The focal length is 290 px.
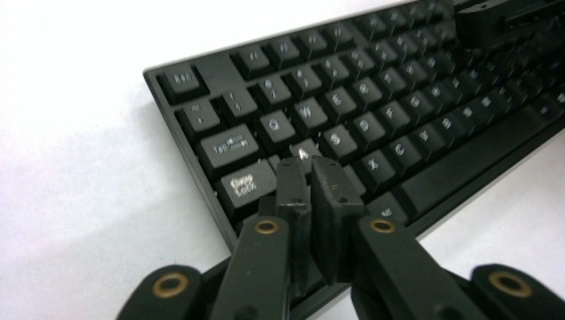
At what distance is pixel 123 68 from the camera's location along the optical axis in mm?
155

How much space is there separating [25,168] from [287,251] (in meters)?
0.126

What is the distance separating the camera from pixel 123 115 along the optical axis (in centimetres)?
14.3

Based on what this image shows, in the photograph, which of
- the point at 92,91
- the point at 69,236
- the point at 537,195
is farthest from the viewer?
the point at 537,195

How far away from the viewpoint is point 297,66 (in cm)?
15.7

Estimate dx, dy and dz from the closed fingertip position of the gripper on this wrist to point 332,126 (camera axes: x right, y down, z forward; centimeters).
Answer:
(1.5, -2.4, 3.0)

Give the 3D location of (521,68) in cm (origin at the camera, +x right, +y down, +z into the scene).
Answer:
(16.3, -6.2, 19.5)

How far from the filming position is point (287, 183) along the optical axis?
0.283 feet

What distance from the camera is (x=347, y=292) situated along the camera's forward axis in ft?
0.394

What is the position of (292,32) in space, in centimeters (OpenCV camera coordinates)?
(0.6, -7.2, 16.4)

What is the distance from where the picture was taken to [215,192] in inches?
4.67

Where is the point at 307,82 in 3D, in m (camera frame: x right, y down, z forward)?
(0.013, -0.040, 0.147)

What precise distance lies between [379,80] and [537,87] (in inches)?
4.56

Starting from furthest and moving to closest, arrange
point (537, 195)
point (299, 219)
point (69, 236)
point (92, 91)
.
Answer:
point (537, 195) → point (92, 91) → point (69, 236) → point (299, 219)

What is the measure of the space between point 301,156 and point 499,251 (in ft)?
0.383

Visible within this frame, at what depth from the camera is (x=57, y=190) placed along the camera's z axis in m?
0.120

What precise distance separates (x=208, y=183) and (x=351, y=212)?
0.065 meters

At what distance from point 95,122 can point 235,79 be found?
0.230 feet

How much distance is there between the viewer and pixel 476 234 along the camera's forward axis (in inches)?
5.95

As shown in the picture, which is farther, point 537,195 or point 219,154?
point 537,195

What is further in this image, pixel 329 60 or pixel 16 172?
pixel 329 60

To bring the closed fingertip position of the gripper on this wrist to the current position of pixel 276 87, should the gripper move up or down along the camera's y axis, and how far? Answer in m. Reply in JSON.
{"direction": "up", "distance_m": 0.043}

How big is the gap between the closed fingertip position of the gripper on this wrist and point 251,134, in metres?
0.034

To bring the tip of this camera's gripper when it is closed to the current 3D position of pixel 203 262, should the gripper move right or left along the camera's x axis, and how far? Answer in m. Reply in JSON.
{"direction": "left", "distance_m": 0.042}

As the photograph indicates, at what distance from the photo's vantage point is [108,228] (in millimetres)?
117

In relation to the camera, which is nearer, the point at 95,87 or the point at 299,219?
the point at 299,219
